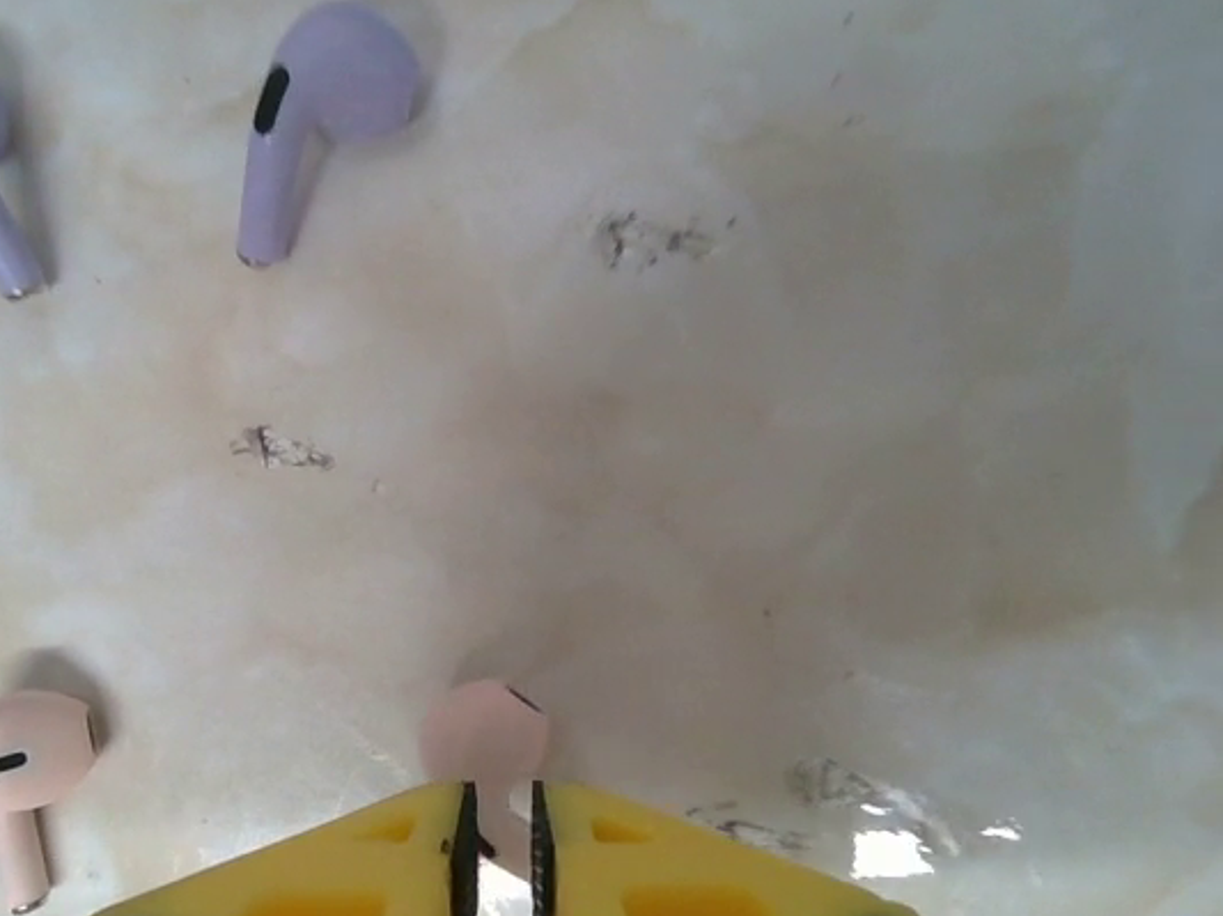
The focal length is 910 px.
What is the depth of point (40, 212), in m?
0.12
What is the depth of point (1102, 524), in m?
0.10
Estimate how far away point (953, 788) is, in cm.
10.9
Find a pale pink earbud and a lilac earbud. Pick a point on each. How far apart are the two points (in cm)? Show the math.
Pale pink earbud: pixel (28, 747), depth ~ 11.8 cm
Lilac earbud: pixel (345, 76), depth ~ 10.3 cm
Offset in the image plane ~ 9.3 cm
Depth offset = 11.8 - 10.3 = 1.5 cm
Total distance = sqrt(offset in the image plane**2 + depth offset**2) = sqrt(9.3**2 + 1.5**2) = 9.4 cm
